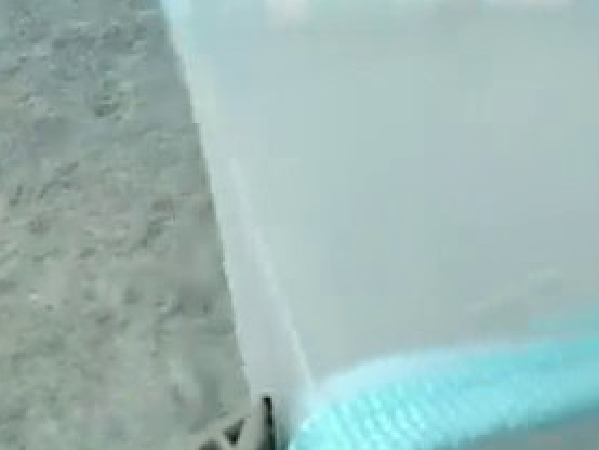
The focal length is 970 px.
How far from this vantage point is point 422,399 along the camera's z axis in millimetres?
110

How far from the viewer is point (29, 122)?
0.934 ft

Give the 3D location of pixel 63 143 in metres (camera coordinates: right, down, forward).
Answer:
(-0.065, -0.022, 0.278)

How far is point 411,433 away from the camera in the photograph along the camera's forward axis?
10.9 cm

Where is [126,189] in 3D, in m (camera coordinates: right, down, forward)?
(-0.046, -0.009, 0.264)

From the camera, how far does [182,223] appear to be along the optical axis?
0.833ft

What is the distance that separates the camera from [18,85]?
0.965ft

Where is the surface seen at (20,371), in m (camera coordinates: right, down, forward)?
(-0.065, 0.034, 0.233)

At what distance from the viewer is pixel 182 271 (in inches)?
9.64

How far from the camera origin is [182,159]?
0.879 ft

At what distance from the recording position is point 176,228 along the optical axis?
254 millimetres

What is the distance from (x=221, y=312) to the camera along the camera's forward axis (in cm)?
23.5
